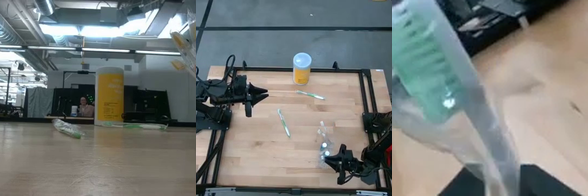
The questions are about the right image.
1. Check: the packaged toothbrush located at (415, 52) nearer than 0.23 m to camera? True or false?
true
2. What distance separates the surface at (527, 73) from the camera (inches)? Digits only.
20.9
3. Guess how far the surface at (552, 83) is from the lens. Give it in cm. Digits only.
48.0
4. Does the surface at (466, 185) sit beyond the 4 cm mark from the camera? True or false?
true
